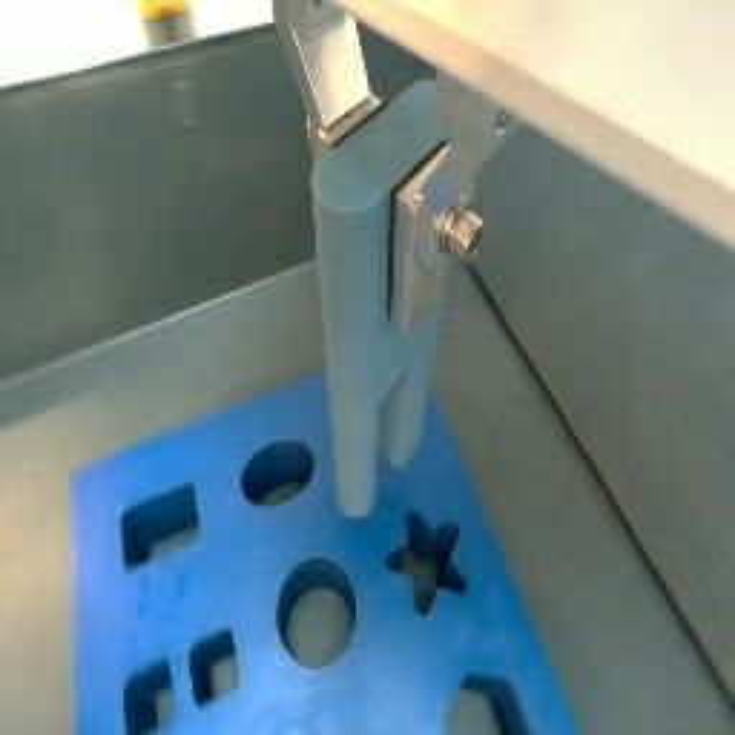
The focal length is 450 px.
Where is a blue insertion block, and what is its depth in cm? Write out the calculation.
Location: (188, 572)
Endpoints: (76, 555), (501, 555)
Apparent size = 501 - 76 = 425 px
Real size ~ 24.0 cm
Depth = focal length * real size / apparent size = 450 * 24.0 / 425 = 25.4 cm
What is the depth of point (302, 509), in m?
0.265
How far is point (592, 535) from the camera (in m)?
0.315
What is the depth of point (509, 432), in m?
0.349
